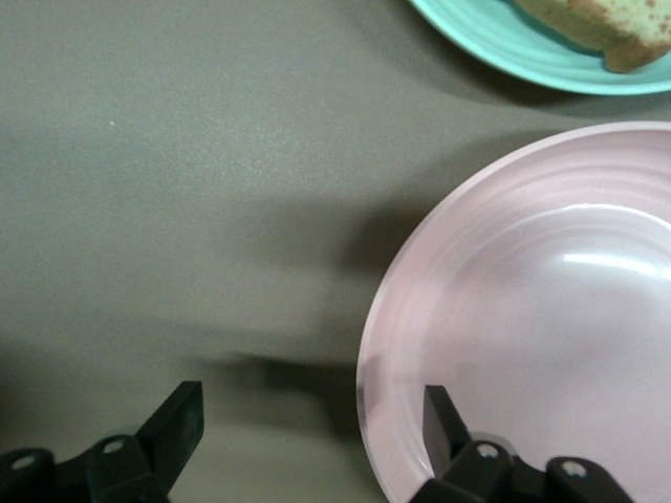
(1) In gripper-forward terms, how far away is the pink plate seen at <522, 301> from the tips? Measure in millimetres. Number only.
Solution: 17
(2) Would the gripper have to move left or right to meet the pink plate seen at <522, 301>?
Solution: right
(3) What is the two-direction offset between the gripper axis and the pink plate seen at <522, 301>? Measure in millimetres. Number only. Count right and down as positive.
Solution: 91, -41
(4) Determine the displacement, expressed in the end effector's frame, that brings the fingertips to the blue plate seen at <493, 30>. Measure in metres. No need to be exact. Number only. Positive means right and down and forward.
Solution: 0.07, -0.15, 0.01
